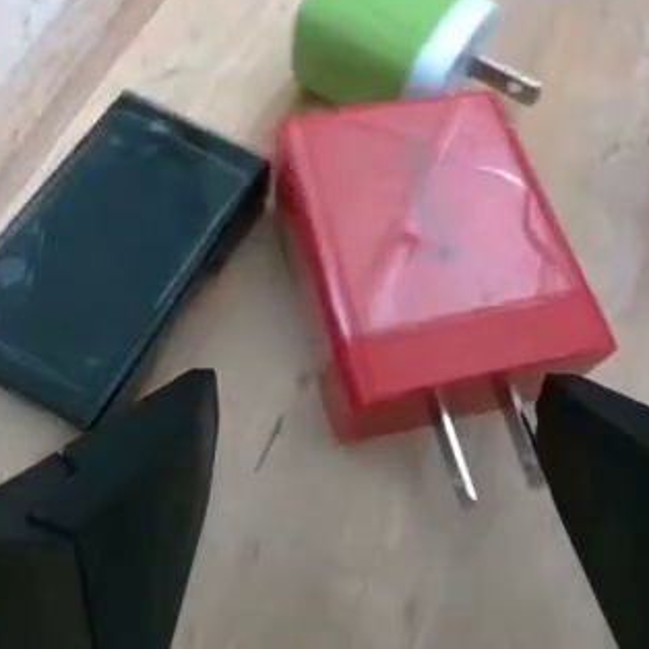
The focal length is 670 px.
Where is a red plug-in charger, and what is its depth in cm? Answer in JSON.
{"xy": [441, 259], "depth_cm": 11.2}
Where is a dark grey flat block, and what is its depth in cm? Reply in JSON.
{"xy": [102, 259], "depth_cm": 11.7}
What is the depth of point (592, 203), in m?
0.152
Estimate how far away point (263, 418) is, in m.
0.124
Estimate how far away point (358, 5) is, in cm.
13.6
